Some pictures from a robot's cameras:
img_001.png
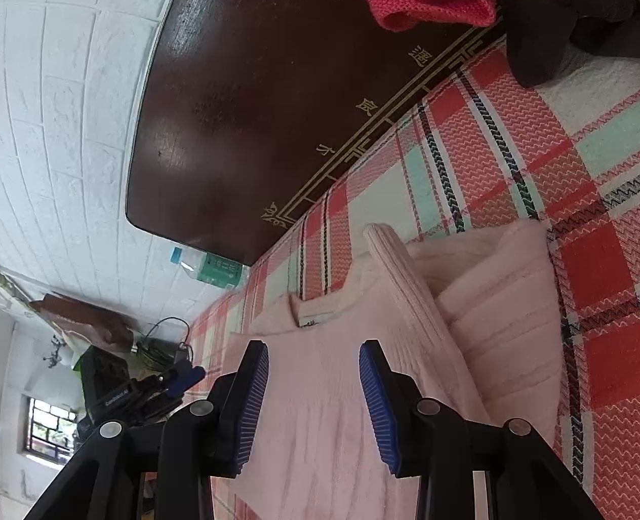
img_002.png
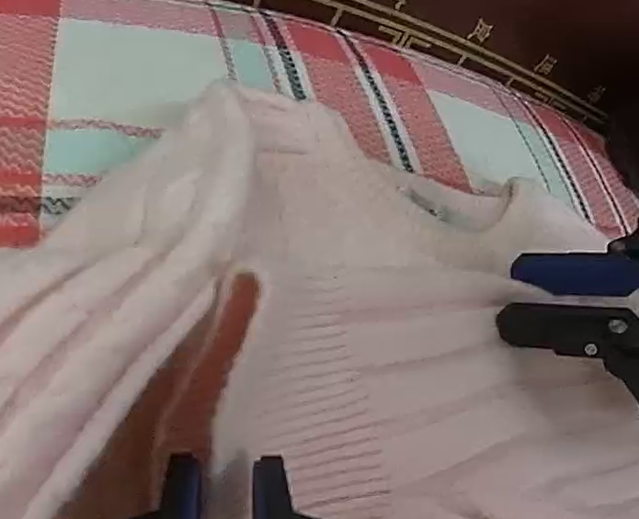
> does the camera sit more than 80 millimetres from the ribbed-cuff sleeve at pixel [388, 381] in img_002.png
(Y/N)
Y
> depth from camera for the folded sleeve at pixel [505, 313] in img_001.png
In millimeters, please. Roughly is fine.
~112 millimetres
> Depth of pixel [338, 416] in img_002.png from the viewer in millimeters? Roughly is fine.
~157 millimetres
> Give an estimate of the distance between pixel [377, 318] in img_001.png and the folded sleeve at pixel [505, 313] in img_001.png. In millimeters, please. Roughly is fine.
~105 millimetres
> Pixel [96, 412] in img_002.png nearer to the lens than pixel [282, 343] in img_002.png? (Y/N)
Y
